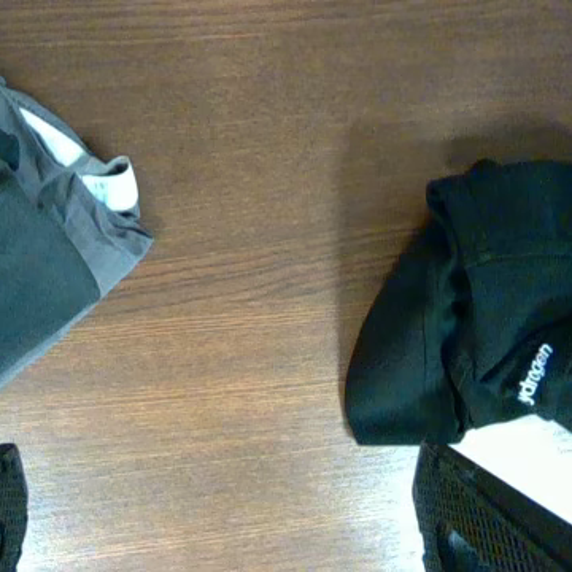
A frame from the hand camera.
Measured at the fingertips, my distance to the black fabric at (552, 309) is 27.7cm.
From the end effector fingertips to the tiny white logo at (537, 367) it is 28.1cm.
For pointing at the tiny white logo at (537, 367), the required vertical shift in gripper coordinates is down.
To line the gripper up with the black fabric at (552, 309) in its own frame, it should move 18.9cm to the right and 6.9cm down.
